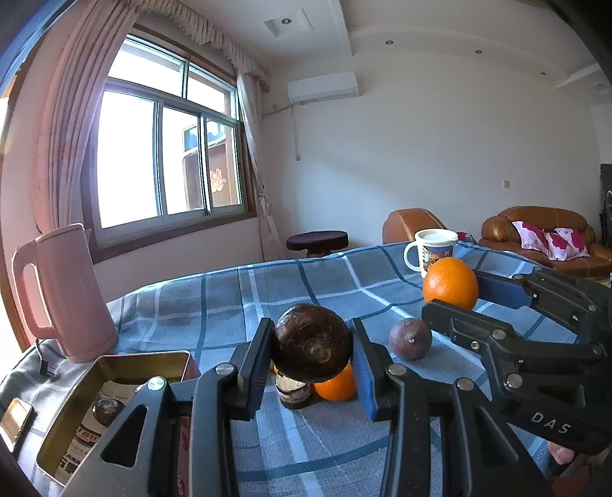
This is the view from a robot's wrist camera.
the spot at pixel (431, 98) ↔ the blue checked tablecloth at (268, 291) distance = 282.8 centimeters
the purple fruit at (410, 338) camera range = 21.8 centimeters
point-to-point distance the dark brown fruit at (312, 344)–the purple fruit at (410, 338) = 16.4 centimeters
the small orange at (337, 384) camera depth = 18.6 centimeters
